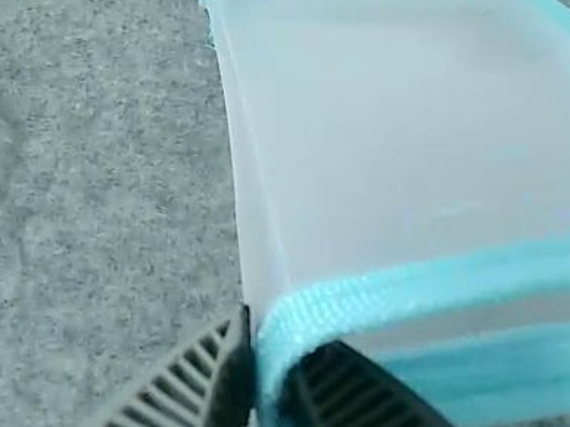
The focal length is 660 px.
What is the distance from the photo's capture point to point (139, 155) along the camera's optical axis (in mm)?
246

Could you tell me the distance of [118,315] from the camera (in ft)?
0.744

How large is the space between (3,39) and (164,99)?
0.067 metres

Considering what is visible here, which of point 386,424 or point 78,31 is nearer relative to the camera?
point 386,424

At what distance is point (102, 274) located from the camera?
9.14 inches

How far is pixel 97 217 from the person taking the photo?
0.239m

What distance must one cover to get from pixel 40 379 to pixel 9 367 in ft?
0.036

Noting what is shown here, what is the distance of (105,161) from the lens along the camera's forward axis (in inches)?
9.68

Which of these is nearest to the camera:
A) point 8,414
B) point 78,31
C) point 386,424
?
point 386,424

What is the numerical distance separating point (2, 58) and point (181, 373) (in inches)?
7.81

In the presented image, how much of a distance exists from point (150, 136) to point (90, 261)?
0.050 meters

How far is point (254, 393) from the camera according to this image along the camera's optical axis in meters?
0.116

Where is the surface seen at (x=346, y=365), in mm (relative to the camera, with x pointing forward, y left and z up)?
(108, -10, -25)

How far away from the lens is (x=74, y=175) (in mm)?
245

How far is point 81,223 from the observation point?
9.39 inches

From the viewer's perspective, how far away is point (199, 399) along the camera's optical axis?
0.328ft

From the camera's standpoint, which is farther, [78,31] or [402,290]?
[78,31]

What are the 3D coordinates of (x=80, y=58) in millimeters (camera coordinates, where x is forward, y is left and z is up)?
(261, 77, 58)

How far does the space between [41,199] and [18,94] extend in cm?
4.3

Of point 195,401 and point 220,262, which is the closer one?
point 195,401

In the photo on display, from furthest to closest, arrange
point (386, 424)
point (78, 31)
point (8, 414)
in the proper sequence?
point (78, 31), point (8, 414), point (386, 424)

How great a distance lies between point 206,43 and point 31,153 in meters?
0.076

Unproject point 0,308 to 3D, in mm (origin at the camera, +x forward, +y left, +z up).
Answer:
(229, 95, -32)
